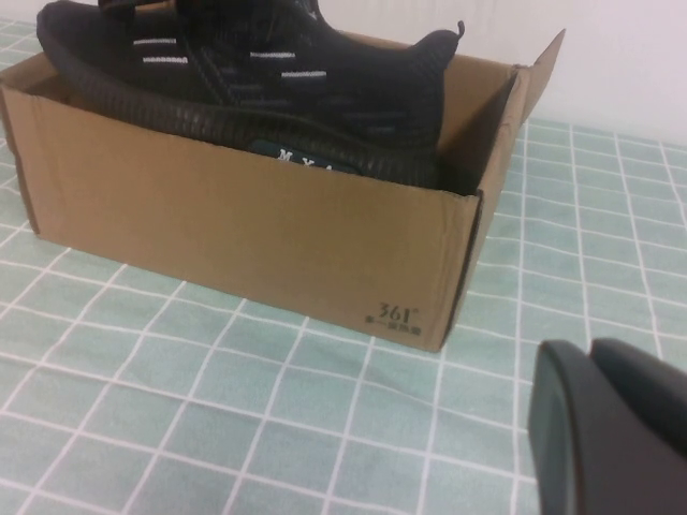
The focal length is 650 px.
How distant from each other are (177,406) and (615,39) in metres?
0.547

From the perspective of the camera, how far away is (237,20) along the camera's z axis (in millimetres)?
404

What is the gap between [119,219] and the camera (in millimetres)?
433

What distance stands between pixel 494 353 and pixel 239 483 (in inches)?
7.10

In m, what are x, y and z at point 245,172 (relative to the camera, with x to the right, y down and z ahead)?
(-0.057, -0.059, 0.388)

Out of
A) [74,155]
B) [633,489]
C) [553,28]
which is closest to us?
[633,489]

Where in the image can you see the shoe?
(280,86)

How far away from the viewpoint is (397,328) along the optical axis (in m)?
0.409

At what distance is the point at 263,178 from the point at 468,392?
6.93 inches

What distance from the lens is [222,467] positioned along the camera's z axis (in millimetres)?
334

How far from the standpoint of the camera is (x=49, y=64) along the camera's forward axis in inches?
16.92

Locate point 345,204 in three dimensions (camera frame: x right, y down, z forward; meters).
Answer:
(0.002, -0.039, 0.377)

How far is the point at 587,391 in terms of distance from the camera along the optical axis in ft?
0.304

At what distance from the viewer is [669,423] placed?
0.289 ft

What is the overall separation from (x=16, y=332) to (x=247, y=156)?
18.1cm

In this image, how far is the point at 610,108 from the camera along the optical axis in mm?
685

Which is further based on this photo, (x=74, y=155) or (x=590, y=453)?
(x=74, y=155)

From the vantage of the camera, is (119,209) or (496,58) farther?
(496,58)

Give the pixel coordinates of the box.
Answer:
(248, 236)
